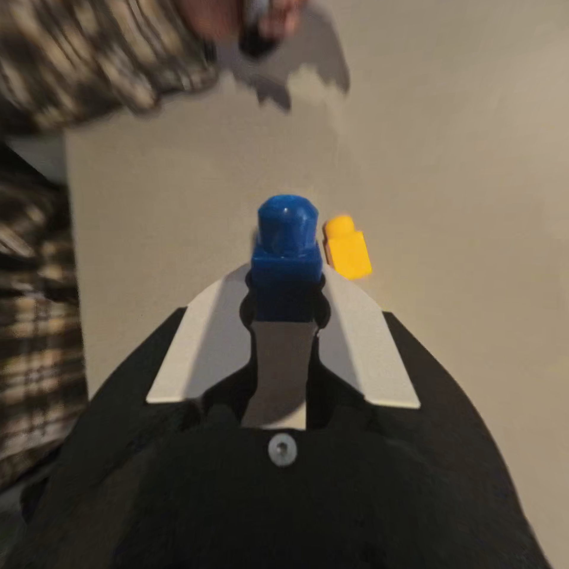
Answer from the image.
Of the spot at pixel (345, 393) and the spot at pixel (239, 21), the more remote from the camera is the spot at pixel (239, 21).
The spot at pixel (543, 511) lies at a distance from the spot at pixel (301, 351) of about 25.7 centimetres.
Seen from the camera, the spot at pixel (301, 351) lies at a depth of 24.0 centimetres.
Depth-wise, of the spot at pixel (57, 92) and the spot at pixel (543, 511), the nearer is the spot at pixel (543, 511).
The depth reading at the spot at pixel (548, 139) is 23.7 centimetres.
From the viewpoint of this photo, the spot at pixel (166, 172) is 26.7 centimetres away.
